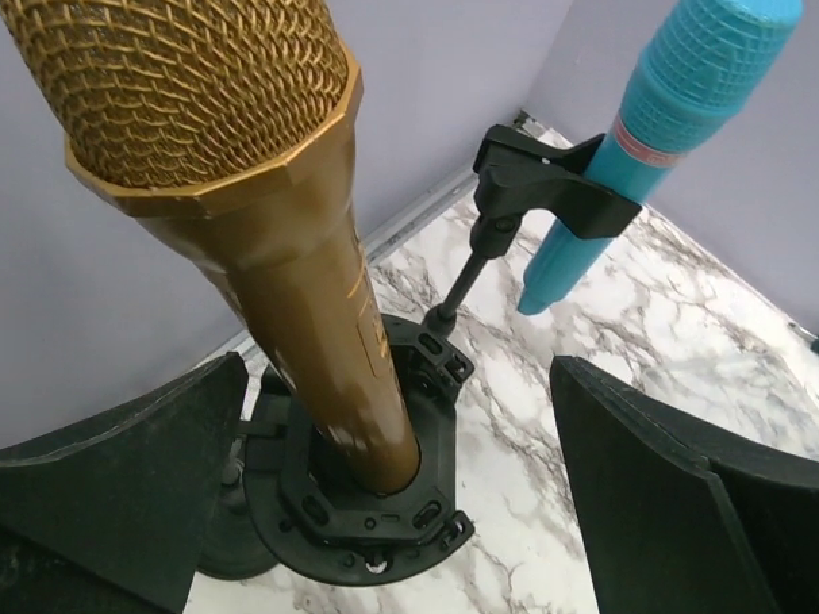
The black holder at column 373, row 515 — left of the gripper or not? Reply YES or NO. YES
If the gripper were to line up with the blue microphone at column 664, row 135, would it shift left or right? Right
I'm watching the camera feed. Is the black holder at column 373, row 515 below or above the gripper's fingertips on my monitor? Below
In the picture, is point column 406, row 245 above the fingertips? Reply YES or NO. YES
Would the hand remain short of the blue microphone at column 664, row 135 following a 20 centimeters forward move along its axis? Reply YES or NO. NO
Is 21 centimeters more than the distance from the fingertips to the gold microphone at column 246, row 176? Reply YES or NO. YES
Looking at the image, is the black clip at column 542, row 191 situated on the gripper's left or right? Right
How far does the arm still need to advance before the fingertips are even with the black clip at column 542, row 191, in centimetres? About 12.5 centimeters
